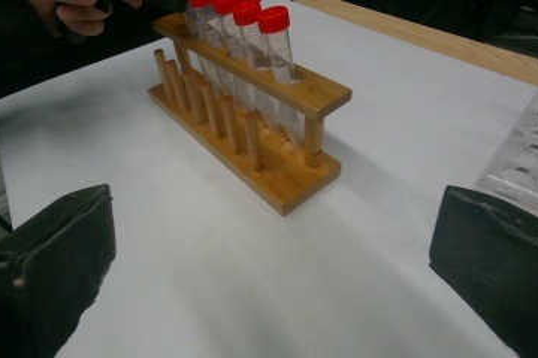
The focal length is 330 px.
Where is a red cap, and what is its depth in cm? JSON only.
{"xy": [272, 17], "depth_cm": 20.9}
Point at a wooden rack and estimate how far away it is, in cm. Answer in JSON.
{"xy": [286, 172], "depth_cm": 27.3}
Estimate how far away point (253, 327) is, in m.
0.206
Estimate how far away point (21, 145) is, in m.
0.369
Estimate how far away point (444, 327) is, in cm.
19.3
